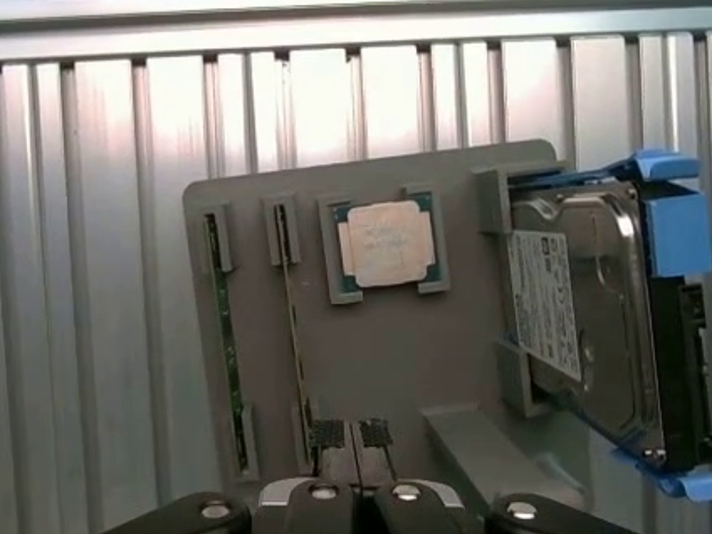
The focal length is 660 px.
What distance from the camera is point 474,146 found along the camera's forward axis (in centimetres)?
37.1

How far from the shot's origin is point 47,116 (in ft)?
1.152

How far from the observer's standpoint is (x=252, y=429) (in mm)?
354

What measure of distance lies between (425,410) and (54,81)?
27.6 cm

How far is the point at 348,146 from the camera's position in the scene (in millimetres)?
369

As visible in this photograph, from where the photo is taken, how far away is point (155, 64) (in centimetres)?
35.6

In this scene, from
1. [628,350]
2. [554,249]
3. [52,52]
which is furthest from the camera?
[52,52]

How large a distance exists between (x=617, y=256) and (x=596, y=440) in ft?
0.638

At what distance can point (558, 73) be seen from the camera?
1.243 ft

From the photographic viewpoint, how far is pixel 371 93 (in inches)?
14.50

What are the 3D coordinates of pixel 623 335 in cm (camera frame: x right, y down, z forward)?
(9.4, 2.4, 24.2)

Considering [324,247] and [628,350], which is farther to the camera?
[324,247]

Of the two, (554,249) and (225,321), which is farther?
(225,321)

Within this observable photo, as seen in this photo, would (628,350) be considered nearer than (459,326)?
Yes

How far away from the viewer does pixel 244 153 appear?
1.191ft

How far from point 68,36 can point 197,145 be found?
0.310ft

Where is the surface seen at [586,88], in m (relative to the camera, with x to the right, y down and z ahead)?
(0.131, -0.102, 0.380)

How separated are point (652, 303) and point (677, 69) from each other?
0.217 meters

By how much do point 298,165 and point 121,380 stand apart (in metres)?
0.155

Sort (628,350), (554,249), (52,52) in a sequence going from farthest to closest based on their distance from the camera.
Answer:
(52,52) > (554,249) > (628,350)

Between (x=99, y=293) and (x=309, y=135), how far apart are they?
14.7cm

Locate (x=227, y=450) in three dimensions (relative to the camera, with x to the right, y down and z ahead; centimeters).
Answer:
(-7.1, 10.1, 36.4)

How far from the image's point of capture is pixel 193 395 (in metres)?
0.367
